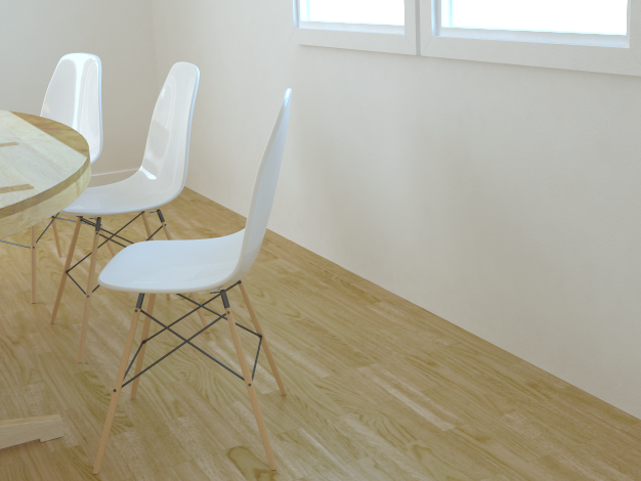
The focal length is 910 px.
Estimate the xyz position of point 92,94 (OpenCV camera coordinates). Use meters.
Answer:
(-0.93, -0.60, 3.66)

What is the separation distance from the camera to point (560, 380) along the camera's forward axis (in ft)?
8.69

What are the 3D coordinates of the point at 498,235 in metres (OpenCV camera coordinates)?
(0.54, -0.02, 2.79)

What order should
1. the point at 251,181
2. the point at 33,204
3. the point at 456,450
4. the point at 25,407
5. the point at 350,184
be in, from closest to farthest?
1. the point at 33,204
2. the point at 456,450
3. the point at 25,407
4. the point at 350,184
5. the point at 251,181

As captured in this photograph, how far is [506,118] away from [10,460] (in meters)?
1.65

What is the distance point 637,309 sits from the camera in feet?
7.68

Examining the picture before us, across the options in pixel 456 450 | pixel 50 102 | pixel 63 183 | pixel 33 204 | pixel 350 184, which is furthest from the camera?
pixel 50 102

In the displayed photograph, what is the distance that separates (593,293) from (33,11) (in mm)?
3697

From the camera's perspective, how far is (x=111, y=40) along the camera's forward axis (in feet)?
17.1

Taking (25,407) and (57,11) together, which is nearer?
(25,407)

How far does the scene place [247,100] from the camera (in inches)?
169

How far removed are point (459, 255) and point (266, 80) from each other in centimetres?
149

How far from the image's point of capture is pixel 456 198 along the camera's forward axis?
9.66 feet

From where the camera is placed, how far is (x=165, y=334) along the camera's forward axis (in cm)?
311

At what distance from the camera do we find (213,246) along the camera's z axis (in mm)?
2465

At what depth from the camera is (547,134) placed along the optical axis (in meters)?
2.51

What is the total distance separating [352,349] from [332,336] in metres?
0.13

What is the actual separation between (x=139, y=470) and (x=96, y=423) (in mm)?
305

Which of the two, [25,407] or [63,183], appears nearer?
[63,183]

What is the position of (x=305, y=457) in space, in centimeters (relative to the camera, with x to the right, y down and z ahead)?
(-4, 54, 229)

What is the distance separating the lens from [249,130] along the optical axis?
432 cm

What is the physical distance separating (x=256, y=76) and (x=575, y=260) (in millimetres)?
2077

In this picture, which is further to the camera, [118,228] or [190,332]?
[118,228]
